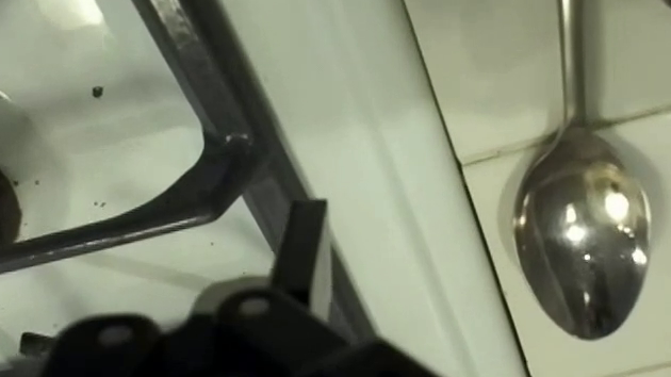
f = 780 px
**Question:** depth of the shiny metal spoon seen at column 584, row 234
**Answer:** Roughly 21.5 cm

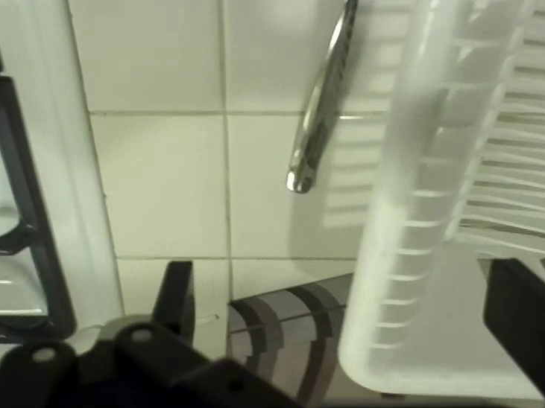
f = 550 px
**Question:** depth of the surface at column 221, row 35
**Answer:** Roughly 29.9 cm

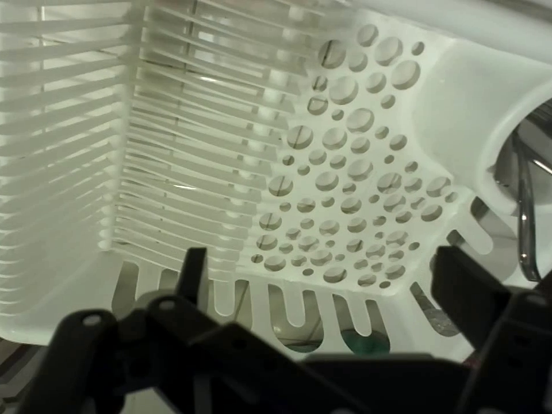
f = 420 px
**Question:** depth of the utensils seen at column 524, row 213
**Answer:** Roughly 34.0 cm

